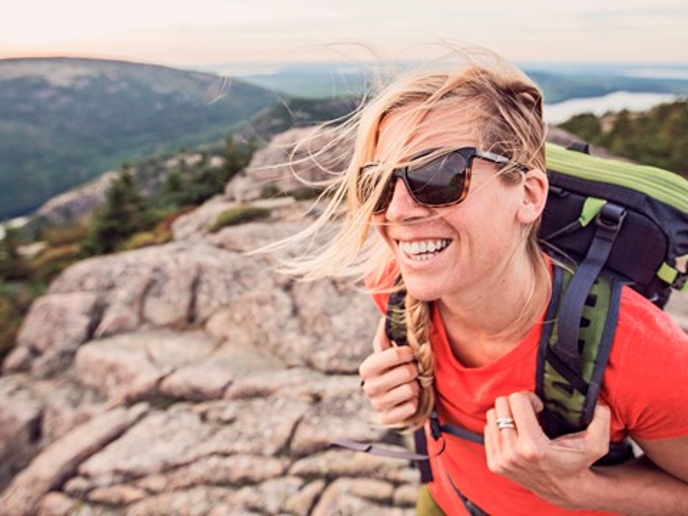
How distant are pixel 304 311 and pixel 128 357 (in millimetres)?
2882

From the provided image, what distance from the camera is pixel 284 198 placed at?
40.3 ft

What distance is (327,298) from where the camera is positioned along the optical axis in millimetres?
7000

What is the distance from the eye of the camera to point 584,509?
6.35ft

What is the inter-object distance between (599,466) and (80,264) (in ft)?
34.3

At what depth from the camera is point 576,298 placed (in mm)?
1716

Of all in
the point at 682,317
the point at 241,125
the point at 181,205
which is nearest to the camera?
the point at 241,125

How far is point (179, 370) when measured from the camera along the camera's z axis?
633 centimetres

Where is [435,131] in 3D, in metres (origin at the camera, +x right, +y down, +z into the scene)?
(0.35, -0.49, 1.71)

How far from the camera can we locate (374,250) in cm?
256

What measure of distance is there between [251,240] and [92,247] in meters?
10.6

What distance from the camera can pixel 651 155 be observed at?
16.6 meters

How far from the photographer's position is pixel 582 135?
24958mm

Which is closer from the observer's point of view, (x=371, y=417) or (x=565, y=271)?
(x=565, y=271)

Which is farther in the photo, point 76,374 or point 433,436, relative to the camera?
point 76,374

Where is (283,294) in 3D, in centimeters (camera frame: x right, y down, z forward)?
(-101, 60, 730)

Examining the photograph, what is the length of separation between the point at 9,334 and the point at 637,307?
35.4ft

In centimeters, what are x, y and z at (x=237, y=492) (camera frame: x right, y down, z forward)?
(-103, 225, 425)

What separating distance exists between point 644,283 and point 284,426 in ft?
13.2

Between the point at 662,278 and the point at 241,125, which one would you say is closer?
the point at 662,278

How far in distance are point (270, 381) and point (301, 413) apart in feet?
2.78

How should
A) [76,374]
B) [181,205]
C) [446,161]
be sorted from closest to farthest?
[446,161] → [76,374] → [181,205]

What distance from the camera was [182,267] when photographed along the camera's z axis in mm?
8375
